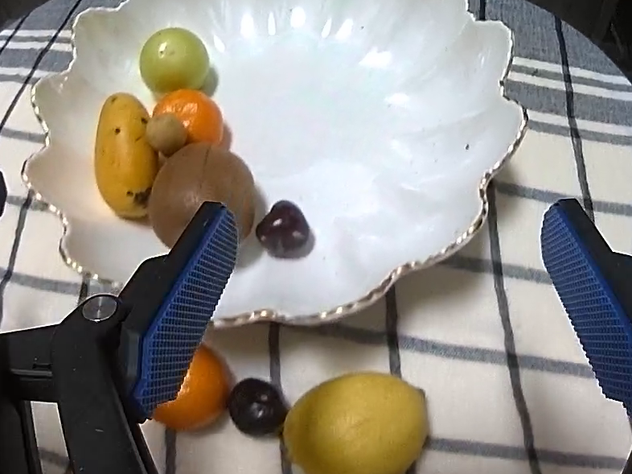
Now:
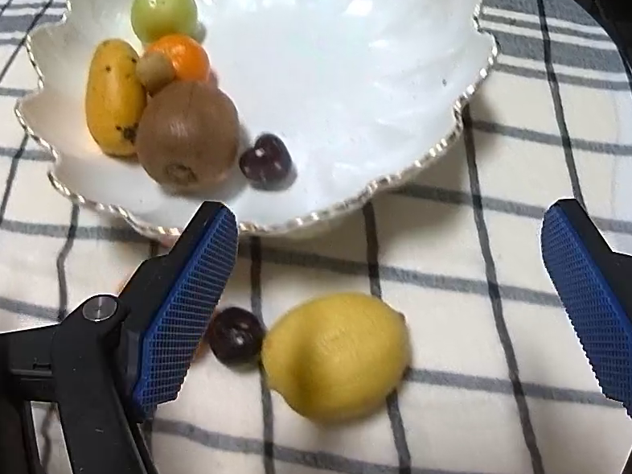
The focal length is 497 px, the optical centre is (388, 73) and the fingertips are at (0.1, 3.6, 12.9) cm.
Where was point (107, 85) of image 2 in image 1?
[116, 148]
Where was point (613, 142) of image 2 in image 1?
out of view
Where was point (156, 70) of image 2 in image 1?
[167, 135]
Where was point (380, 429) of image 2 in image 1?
out of view
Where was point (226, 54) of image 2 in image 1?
[238, 105]
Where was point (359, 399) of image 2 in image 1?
out of view
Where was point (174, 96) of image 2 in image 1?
[187, 162]
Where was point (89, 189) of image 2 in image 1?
[101, 260]
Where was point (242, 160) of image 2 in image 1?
[258, 229]
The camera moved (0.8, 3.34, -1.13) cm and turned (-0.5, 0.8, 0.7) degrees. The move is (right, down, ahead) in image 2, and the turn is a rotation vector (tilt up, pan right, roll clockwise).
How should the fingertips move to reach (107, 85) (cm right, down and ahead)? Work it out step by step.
Match in image 1: (116, 148)
Lens distortion: too large to triangulate
Depth by eye ≈ 24.4 cm
Right of the camera ≈ -15.6 cm
Down from the camera ≈ 0.7 cm
Offset = (right, down, depth) − fingertips = (-15.6, 0.7, 24.4) − (0.1, 3.6, 12.9) = (-15.7, -2.9, 11.5) cm
If I closed now, would that point be between the fingertips? no
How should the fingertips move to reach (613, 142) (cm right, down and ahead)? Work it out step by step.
Match in image 1: out of view, so can't triangulate
Depth by eye ≈ 29.4 cm
Right of the camera ≈ 14.5 cm
Down from the camera ≈ 4.5 cm
Offset = (right, down, depth) − fingertips = (14.5, 4.5, 29.4) − (0.1, 3.6, 12.9) = (14.4, 0.9, 16.5) cm
If I closed now, would that point be between the fingertips? no
